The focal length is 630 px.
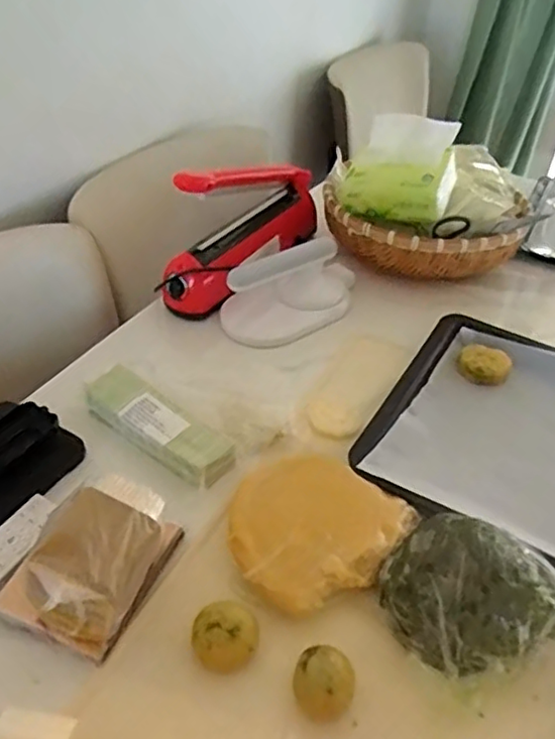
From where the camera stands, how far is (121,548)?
0.47 meters

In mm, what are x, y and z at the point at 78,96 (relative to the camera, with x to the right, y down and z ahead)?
(-409, -562, 1283)

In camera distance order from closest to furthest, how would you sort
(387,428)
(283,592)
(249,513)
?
(283,592), (249,513), (387,428)

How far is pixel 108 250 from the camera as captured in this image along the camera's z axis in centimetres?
90.1

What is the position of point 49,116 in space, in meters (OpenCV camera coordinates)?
(-0.452, -0.503, 1.241)

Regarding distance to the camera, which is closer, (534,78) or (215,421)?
(215,421)

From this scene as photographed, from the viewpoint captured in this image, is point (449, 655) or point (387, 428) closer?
point (449, 655)

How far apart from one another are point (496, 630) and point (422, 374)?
32.2 cm

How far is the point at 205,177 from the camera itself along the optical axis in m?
0.75

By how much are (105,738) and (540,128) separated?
181.8 cm

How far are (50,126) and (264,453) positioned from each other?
0.96m

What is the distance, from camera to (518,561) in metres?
0.50

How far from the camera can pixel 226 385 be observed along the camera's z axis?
28.83 inches

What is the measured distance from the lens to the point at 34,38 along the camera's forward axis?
104.1cm

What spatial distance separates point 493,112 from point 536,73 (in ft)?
0.45

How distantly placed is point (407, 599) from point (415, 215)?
521 mm

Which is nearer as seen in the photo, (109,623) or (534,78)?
(109,623)

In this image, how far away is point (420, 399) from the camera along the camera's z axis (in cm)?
71.3

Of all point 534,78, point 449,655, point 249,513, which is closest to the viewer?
point 449,655

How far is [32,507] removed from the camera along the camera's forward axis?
1.937ft

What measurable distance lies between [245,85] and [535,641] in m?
1.63

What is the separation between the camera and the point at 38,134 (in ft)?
4.10

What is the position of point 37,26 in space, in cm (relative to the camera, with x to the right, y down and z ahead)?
(-39.3, -56.3, 102.2)
